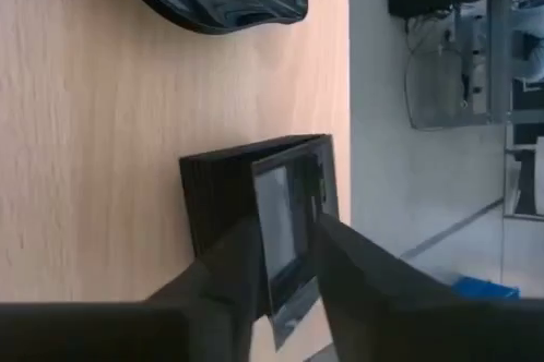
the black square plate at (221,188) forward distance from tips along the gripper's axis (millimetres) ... 20
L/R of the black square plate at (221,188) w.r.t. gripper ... left
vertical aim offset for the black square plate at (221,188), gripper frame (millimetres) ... 5 up
